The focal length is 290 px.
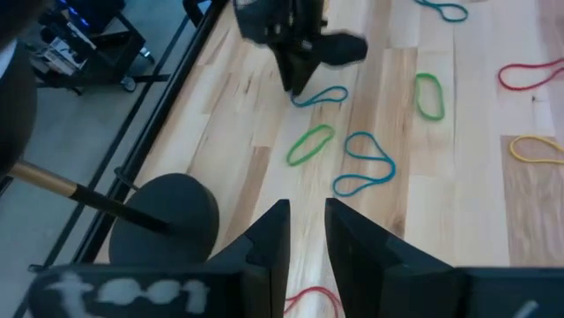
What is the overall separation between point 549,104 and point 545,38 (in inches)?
4.00

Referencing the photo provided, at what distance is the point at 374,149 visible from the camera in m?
0.346

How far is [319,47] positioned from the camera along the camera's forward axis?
1.054 feet

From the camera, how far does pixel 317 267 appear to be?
0.993 feet

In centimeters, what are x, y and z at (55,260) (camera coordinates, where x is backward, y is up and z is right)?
(-156.3, -54.2, -126.6)

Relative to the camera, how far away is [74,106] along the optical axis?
2.302 meters

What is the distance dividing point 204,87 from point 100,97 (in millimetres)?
2189

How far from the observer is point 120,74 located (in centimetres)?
206.5

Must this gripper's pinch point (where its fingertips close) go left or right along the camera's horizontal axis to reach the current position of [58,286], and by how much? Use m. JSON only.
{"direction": "left", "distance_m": 0.038}

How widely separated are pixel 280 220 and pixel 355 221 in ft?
0.074

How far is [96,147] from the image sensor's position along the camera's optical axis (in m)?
1.934

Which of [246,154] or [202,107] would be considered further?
[202,107]

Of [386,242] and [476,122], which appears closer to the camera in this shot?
[386,242]

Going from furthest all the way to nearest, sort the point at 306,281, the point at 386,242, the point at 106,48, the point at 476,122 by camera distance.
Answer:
the point at 106,48 > the point at 476,122 > the point at 306,281 > the point at 386,242

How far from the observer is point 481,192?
28.6 centimetres

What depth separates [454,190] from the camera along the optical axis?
0.968 feet

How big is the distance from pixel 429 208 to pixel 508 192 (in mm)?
75

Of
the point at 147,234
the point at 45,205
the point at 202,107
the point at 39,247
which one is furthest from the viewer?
the point at 45,205

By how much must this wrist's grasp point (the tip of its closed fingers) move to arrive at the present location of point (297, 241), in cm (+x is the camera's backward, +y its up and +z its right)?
(-21.4, -7.1, 0.5)

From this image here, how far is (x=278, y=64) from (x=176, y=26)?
241.2 centimetres

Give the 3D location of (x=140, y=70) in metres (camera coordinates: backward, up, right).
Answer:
(-2.228, 0.719, -1.125)

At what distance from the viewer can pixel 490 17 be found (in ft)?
1.266

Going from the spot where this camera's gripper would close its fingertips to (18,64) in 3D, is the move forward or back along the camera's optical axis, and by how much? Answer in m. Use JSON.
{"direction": "forward", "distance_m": 0.065}

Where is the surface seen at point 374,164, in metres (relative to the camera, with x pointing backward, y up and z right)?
(-0.338, -0.003, 0.107)

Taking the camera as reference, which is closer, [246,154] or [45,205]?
[246,154]

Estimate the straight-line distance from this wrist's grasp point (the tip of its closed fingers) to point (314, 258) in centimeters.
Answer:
21.8

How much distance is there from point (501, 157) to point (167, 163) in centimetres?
44.1
